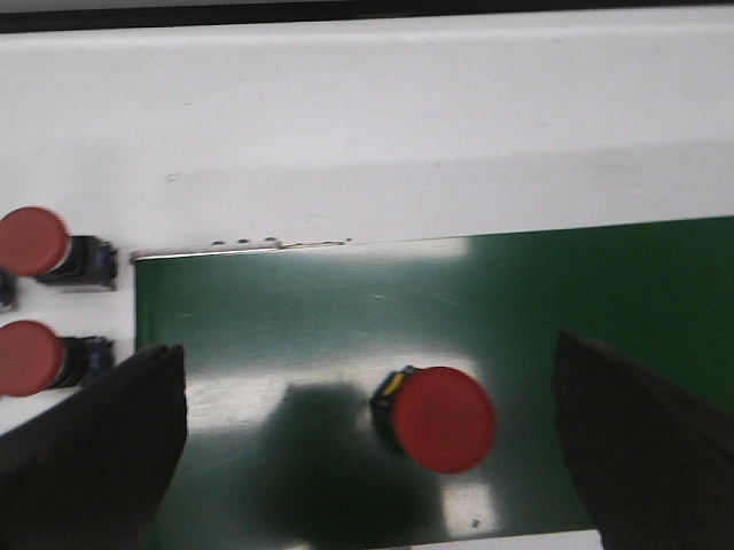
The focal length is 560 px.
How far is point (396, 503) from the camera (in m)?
0.267
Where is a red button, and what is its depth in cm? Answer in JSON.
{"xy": [444, 417], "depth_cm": 20.3}
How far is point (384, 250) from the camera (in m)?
0.299
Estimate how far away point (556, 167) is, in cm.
38.8
